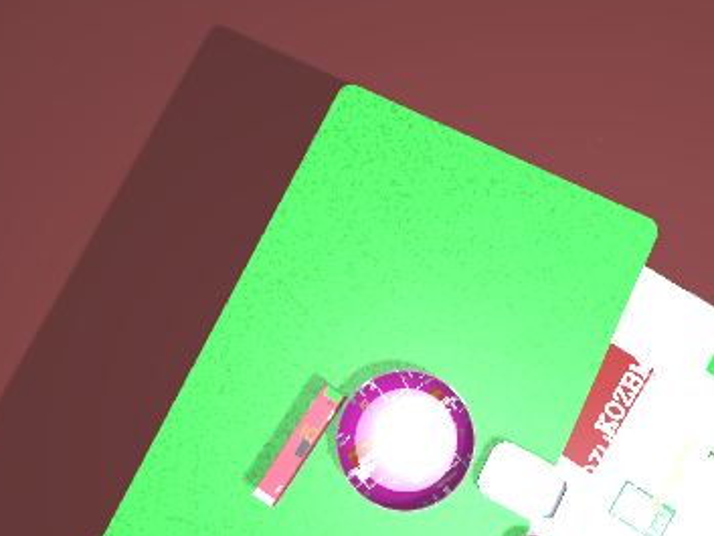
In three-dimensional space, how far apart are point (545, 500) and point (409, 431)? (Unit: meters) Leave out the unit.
0.136
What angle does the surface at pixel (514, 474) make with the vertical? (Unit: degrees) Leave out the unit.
90
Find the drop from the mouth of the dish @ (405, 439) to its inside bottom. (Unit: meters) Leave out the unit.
0.023
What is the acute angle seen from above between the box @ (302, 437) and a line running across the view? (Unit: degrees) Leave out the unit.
56
